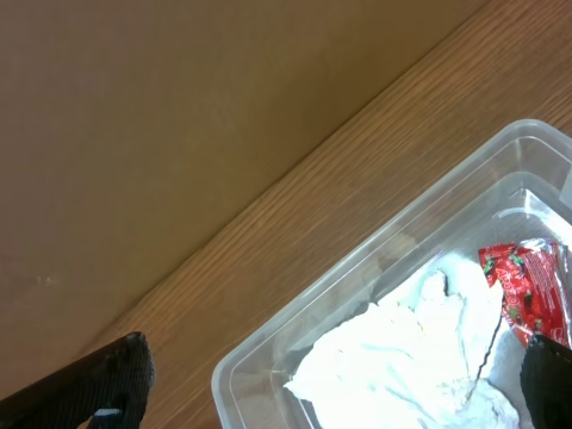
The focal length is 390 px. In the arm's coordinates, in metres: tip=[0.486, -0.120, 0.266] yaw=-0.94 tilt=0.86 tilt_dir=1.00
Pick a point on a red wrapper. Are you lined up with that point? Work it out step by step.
Red wrapper: at (524, 263)
Going straight down, the gripper lands at: (456, 357)
Error right in the picture ~ 0.061 m
Error up in the picture ~ 0.071 m
Picture right, in the arm's axes = (cos(yaw), sin(yaw)) = (cos(-0.94), sin(-0.94)) = (0.590, -0.808)
Picture up, in the arm's axes = (-sin(yaw), cos(yaw)) = (0.808, 0.590)
Move = error right * picture right + error up * picture up = 0.061 * (0.590, -0.808) + 0.071 * (0.808, 0.590) = (0.093, -0.007) m
New position = tip + move = (0.486, -0.120) + (0.093, -0.007) = (0.579, -0.127) m
Length of the move = sqrt(0.093**2 + (-0.007)**2) = 0.093 m
Lined up (within 0.02 m)? 0.093 >= 0.02, so no
